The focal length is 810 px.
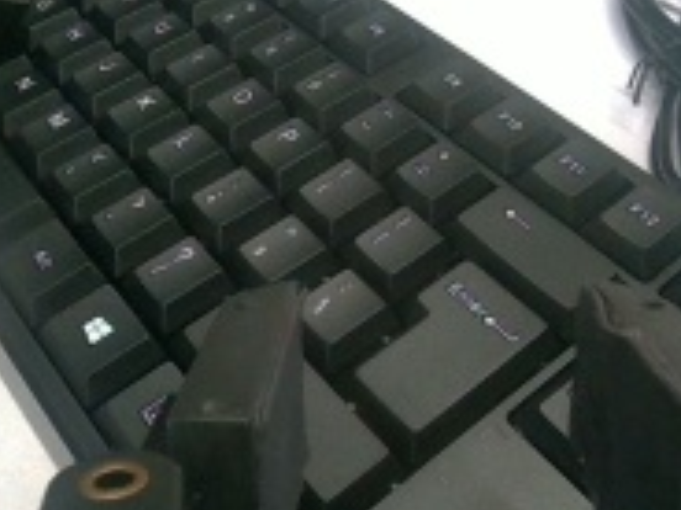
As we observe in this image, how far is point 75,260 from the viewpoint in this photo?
0.17 metres

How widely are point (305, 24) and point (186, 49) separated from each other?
3.2 cm

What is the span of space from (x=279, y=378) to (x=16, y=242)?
0.11 meters

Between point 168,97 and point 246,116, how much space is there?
2.2 cm

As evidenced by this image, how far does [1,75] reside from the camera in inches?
8.22

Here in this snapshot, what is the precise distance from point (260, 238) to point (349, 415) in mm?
44

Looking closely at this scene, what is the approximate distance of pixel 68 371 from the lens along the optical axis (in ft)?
0.50

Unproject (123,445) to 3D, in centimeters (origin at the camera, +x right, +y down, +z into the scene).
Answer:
(-3.8, 3.4, 14.1)

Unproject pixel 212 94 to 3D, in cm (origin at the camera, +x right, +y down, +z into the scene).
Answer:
(-3.1, -3.9, 19.8)

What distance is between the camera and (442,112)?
18.6 centimetres

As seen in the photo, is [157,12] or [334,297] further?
[157,12]

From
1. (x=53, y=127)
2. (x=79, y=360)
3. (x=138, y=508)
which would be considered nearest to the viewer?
(x=138, y=508)

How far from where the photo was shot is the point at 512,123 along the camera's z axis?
0.18 meters

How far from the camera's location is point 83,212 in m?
0.18

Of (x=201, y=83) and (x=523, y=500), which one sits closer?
(x=523, y=500)

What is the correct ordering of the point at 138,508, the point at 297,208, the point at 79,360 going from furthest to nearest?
the point at 297,208 → the point at 79,360 → the point at 138,508

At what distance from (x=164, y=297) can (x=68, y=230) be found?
36mm

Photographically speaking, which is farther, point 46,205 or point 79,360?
point 46,205

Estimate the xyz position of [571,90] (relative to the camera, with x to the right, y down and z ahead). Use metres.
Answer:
(0.065, -0.046, 0.225)

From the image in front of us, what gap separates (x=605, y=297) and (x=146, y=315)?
97 mm

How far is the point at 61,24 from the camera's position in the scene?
222 millimetres

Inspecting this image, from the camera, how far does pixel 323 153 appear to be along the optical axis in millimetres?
181

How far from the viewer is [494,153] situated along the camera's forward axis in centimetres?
17.7
